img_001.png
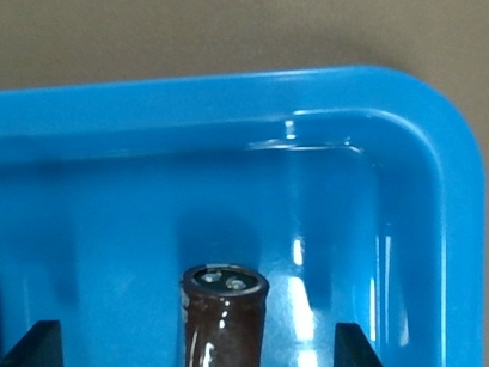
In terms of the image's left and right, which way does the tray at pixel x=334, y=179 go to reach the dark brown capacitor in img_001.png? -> left
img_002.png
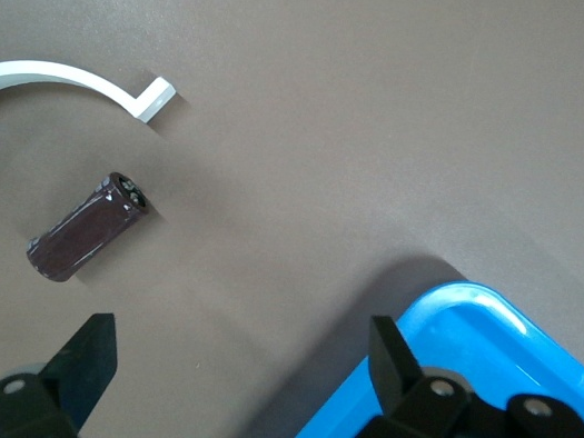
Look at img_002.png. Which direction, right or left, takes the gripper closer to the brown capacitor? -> left
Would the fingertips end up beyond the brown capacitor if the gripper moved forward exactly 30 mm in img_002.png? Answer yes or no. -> no
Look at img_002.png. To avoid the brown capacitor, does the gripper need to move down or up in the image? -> down
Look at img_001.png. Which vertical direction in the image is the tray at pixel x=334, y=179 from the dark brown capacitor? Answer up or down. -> up
